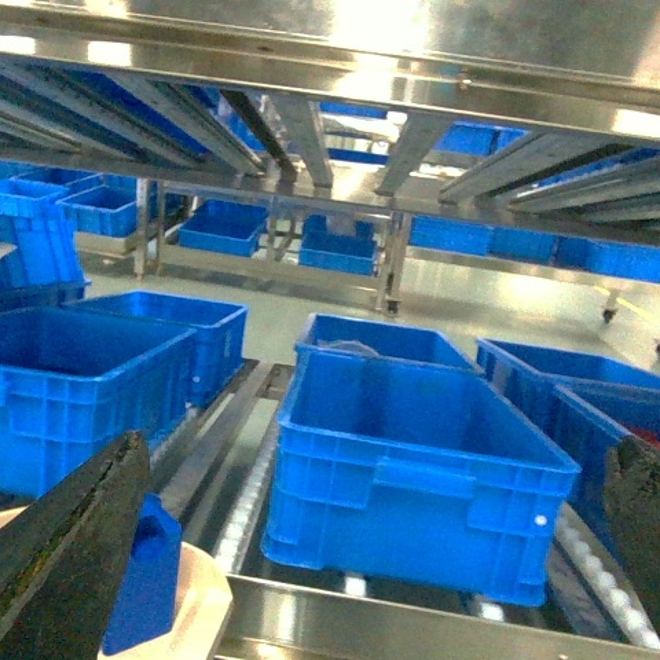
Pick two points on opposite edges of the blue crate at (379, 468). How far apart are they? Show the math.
Physical size ≈ 30.0 cm
Opposite edges: (280, 451), (563, 500)
Size in pixels = √((563 − 280)² + (500 − 451)²) = 287 px
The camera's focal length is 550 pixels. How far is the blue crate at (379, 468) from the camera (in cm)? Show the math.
Depth = focal length × physical size ÷ size in pixels = 550 × 30.0 ÷ 287 = 57.5 cm
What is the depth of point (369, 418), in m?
1.010
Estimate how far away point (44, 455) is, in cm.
65.0
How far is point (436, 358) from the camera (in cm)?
133.1
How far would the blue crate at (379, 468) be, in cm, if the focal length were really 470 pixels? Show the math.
Depth = focal length × physical size ÷ size in pixels = 470 × 30.0 ÷ 287 = 49.1 cm
